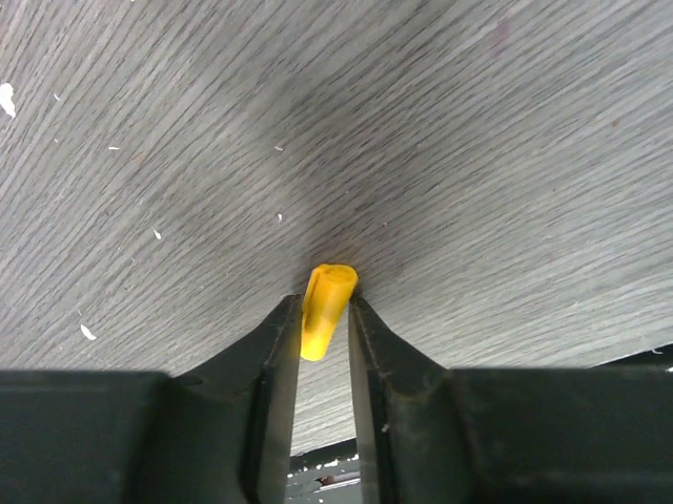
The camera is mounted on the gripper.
Q1. Which sits in front relative to the camera, the spot at column 313, row 443 or the spot at column 325, row 355?
(1) the spot at column 325, row 355
(2) the spot at column 313, row 443
A1. (1)

Q2. Let me know the depth of the spot at column 510, row 78.
(1) 15.7 centimeters
(2) 10.0 centimeters
A2. (2)

Q3. depth from camera for the spot at column 108, row 95
(1) 5.4 centimeters
(2) 12.5 centimeters
(3) 19.0 centimeters
(4) 8.2 centimeters
A3. (2)

Q4. does the spot at column 587, row 38 exceed 22 centimeters in distance from the camera
(1) Yes
(2) No
A4. (2)

Q5. Work out how far the spot at column 195, row 282 is from the camera's viewpoint.
(1) 8.0 centimeters
(2) 4.0 centimeters
(3) 16.1 centimeters
(4) 32.1 centimeters
A5. (3)

